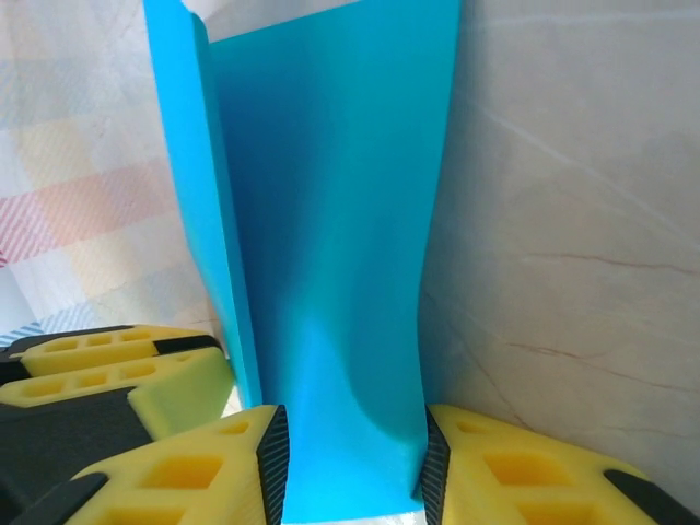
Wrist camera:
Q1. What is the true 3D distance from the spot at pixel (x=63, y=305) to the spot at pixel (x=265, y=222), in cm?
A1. About 36.8 centimeters.

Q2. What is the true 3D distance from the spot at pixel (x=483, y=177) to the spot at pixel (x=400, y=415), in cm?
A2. About 5.4 centimeters.

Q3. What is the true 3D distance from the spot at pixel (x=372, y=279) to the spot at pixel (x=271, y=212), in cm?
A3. About 2.8 centimeters.

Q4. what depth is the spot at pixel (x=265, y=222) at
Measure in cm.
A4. About 9.9 centimeters.

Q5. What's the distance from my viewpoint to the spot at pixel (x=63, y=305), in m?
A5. About 0.380 meters.

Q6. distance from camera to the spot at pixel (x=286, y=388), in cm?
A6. About 11.5 centimeters.

